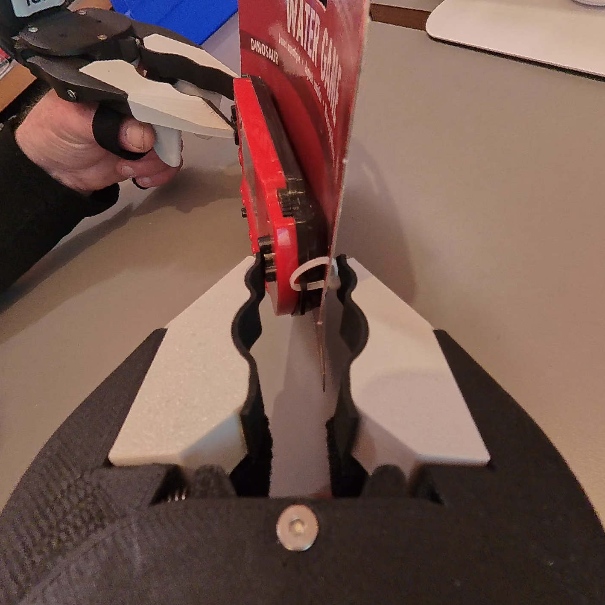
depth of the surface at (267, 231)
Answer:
Along the camera's viewing axis, the surface at (267, 231) is 5.2 inches out.
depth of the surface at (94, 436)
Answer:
Along the camera's viewing axis, the surface at (94, 436) is 2.6 inches out.
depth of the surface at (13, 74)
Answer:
Along the camera's viewing axis, the surface at (13, 74) is 23.8 inches out.
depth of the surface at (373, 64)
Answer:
Along the camera's viewing axis, the surface at (373, 64) is 11.0 inches out.
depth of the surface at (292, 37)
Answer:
Along the camera's viewing axis, the surface at (292, 37) is 5.0 inches out.
